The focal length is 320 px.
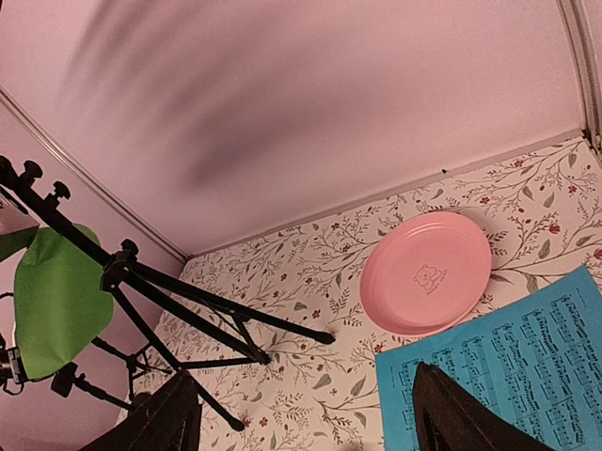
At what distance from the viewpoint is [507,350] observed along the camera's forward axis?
0.289 metres

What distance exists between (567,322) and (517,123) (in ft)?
1.096

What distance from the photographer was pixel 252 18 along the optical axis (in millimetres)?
424

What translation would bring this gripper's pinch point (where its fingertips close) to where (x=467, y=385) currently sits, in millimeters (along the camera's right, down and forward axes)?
(184, 129, 201)

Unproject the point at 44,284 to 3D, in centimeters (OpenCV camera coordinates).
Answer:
(-38.6, 9.1, 36.6)

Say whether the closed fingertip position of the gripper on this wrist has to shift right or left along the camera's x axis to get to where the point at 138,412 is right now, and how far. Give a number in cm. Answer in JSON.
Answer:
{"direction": "left", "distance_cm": 4.3}

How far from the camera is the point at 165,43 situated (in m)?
0.484

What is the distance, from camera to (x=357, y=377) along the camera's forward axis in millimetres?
394

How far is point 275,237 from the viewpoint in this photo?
76.0cm

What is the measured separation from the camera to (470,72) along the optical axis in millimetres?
401

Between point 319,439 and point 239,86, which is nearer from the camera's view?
point 319,439

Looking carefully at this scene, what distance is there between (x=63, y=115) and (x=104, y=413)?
0.874 metres

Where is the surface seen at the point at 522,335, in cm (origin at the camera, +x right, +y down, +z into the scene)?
(24.8, 12.6, 28.6)

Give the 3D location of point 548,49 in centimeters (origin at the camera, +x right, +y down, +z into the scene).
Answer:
(36.2, -25.6, 32.3)

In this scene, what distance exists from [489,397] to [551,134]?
0.435 meters

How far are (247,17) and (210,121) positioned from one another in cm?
23.8

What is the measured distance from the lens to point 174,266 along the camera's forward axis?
105.0 centimetres

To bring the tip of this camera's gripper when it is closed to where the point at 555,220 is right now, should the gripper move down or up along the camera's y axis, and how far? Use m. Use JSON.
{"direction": "up", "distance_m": 0.057}

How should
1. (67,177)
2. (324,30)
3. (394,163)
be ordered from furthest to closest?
(67,177) → (394,163) → (324,30)

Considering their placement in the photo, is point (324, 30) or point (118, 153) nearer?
point (324, 30)

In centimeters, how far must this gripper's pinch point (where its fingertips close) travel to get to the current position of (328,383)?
36.7

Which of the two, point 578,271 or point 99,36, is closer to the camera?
point 578,271

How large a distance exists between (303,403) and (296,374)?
2.08 inches

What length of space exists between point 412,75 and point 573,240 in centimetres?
33.0

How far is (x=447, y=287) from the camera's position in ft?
1.283

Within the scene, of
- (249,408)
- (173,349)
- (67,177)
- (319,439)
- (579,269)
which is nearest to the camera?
(579,269)

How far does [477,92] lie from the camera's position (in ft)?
1.380
